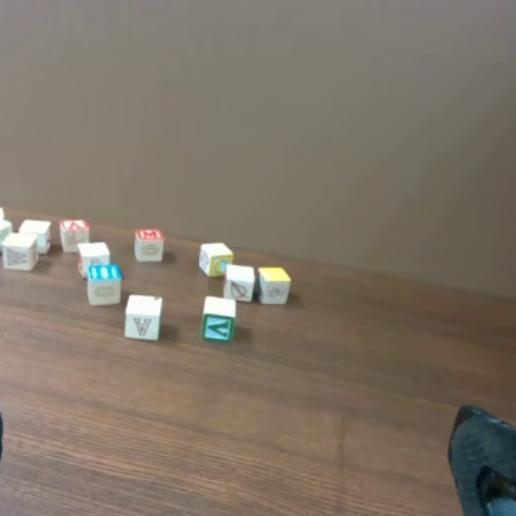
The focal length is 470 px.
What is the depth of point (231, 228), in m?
0.64
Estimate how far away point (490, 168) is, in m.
0.56
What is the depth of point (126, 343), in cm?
42.3
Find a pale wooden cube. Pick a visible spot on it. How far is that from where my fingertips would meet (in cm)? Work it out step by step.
Where the fingertips would meet: at (225, 427), depth ≈ 9.5 cm
Pale wooden cube: at (19, 245), depth ≈ 50.3 cm
Ahead = object depth - fingertip depth = 50.3 - 9.5 = 40.8 cm
Right of the fingertips ≈ -22.4 cm
Down from the fingertips ≈ -4.7 cm
Total distance = √(ahead² + right² + down²) = √(40.8² + (-22.4)² + (-4.7)²) = 46.8 cm
